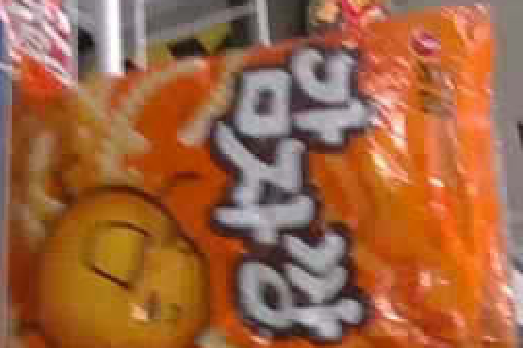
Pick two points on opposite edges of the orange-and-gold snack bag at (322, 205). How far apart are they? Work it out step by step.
Actual size ≈ 20.4 cm
Edge pixels: (10, 221), (499, 196)
Size in pixels = sqrt((499 - 10)^2 + (221 - 196)^2) = 490 px
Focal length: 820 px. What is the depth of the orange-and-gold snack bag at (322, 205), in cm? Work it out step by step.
Distance from the camera = focal length * actual size / size in pixels = 820 * 20.4 / 490 = 34.1 cm
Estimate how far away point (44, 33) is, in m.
0.43
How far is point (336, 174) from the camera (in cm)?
32.2
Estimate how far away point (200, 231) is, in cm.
32.4
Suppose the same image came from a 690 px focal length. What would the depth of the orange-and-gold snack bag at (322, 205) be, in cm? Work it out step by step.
Distance from the camera = focal length * actual size / size in pixels = 690 * 20.4 / 490 = 28.7 cm
